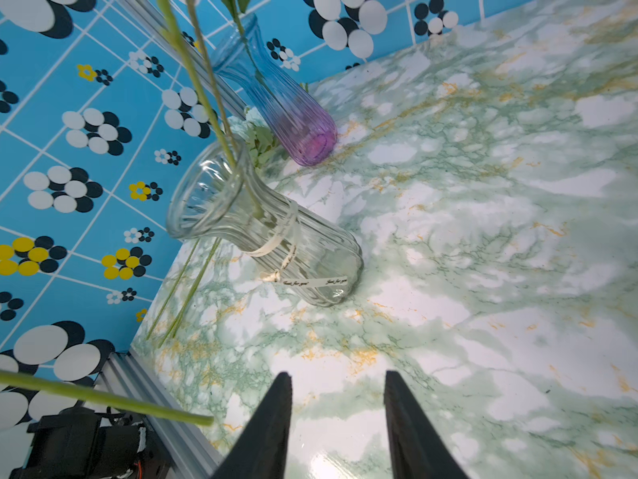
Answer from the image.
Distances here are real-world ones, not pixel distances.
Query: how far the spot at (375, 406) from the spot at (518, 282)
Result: roughly 7.2 in
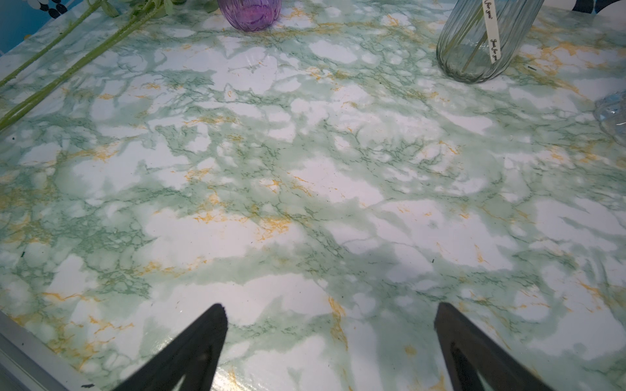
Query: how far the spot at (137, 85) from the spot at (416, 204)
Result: roughly 17.4 in
